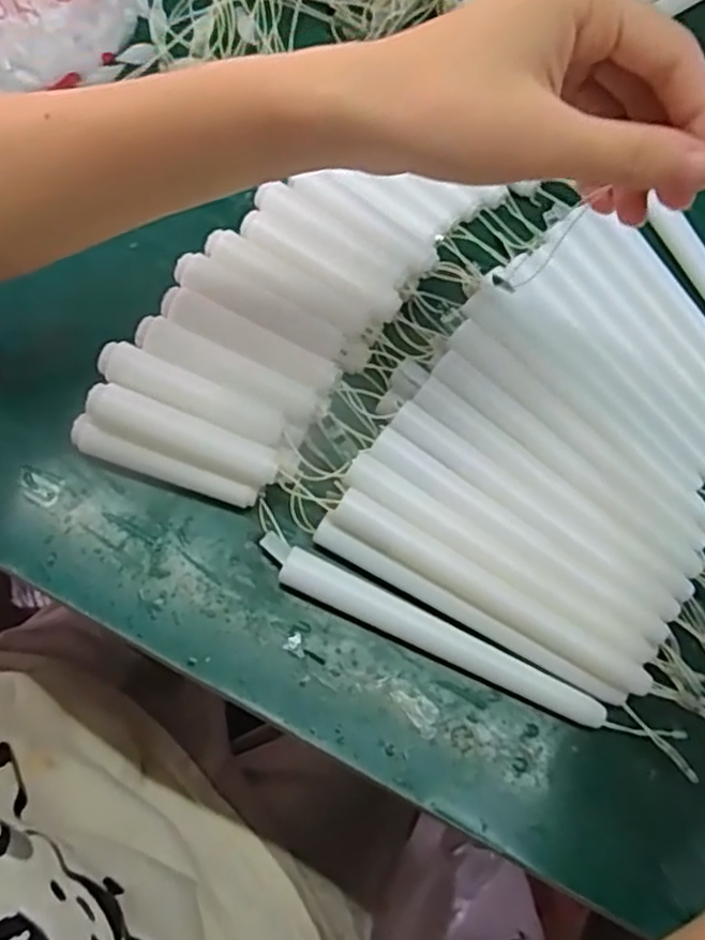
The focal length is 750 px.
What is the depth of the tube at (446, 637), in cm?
32.6
